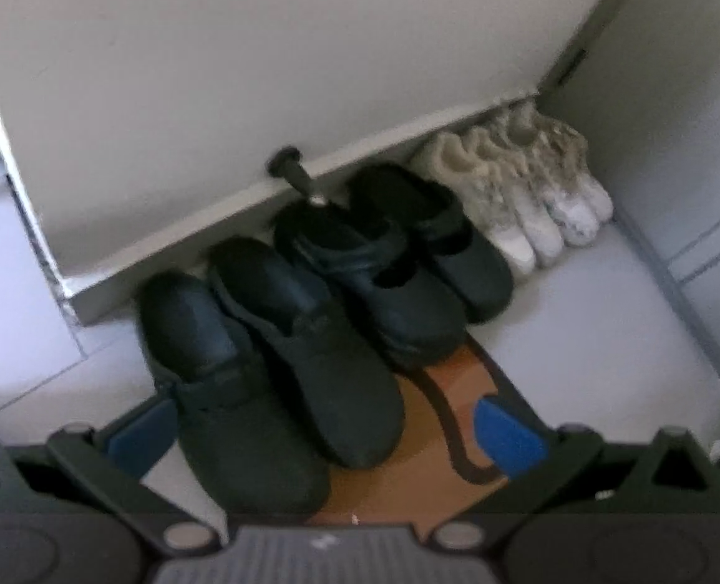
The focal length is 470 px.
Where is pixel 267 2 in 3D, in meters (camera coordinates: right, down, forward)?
(-0.064, -0.211, 0.276)

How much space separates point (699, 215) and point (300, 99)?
2.734ft

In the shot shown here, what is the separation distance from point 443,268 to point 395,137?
0.659ft

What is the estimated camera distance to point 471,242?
1.835 feet

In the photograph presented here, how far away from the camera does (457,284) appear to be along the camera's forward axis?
0.543 m

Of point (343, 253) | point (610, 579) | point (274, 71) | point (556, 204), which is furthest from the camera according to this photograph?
point (556, 204)

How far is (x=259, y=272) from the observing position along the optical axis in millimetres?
499

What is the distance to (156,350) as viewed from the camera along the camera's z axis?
410 millimetres

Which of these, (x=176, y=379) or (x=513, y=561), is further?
(x=176, y=379)

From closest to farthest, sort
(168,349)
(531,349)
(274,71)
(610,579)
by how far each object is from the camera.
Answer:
(610,579)
(274,71)
(168,349)
(531,349)

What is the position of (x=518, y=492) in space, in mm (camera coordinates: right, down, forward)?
(28, 35, 71)

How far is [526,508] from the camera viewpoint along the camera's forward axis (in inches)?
2.61

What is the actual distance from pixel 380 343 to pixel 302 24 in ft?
1.106

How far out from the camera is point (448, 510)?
0.466 m

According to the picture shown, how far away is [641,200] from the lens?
0.836 m

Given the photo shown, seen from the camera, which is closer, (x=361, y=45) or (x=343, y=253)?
(x=361, y=45)

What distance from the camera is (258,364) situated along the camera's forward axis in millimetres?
397

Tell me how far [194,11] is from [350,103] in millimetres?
253

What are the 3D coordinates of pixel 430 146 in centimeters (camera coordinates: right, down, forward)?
(10.7, -21.8, 64.9)

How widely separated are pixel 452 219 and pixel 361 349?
0.633 feet

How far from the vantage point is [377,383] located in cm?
45.3

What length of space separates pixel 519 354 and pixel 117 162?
21.92 inches

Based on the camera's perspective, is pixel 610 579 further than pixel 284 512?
No
